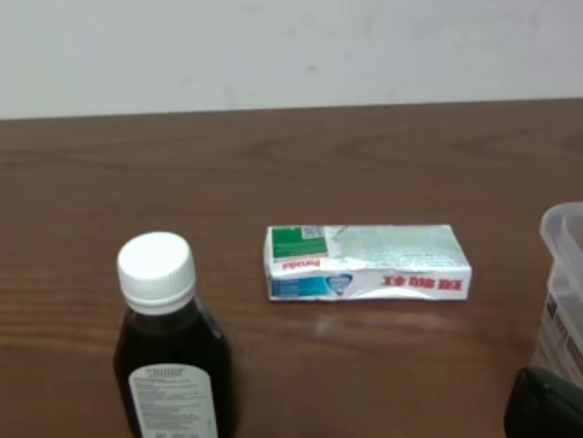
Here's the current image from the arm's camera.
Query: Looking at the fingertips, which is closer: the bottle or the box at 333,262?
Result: bottle
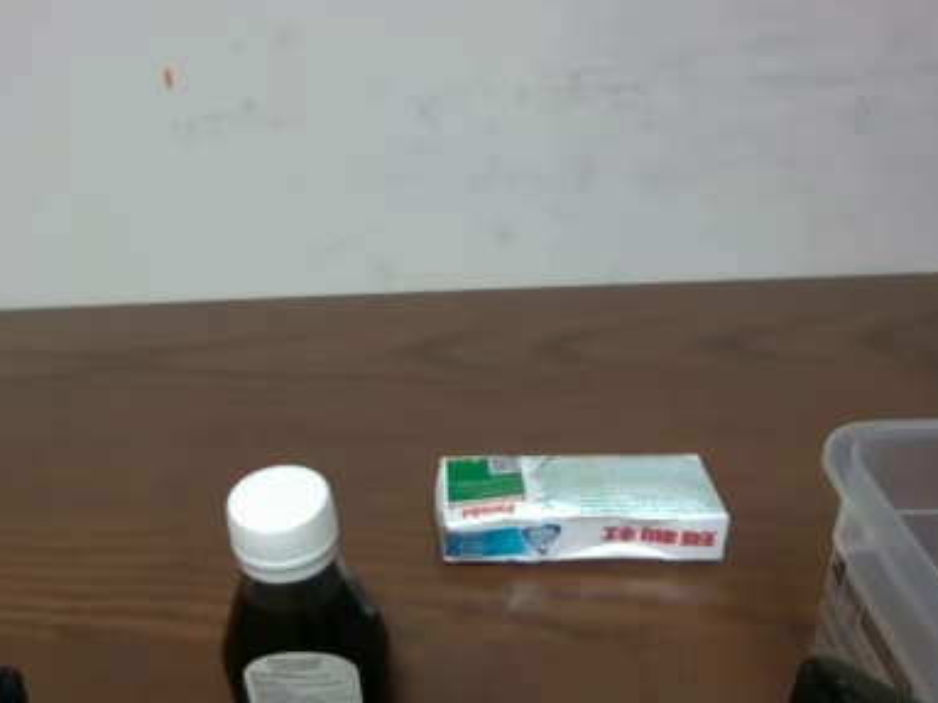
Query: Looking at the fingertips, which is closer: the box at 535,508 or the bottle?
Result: bottle
